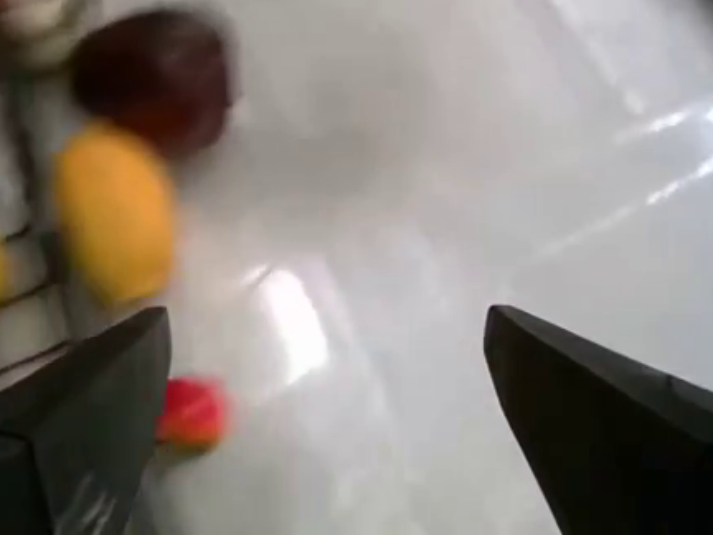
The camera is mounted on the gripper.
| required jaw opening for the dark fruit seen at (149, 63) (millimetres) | 72 |
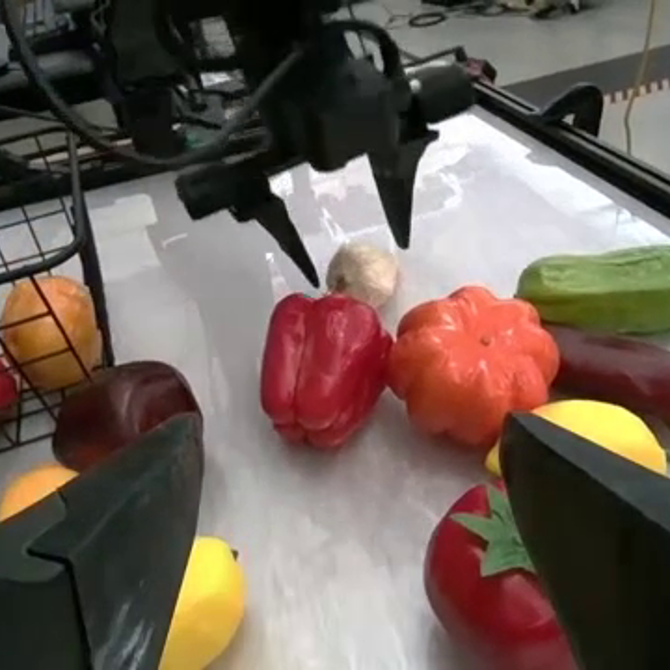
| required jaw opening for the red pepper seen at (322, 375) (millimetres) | 65 |
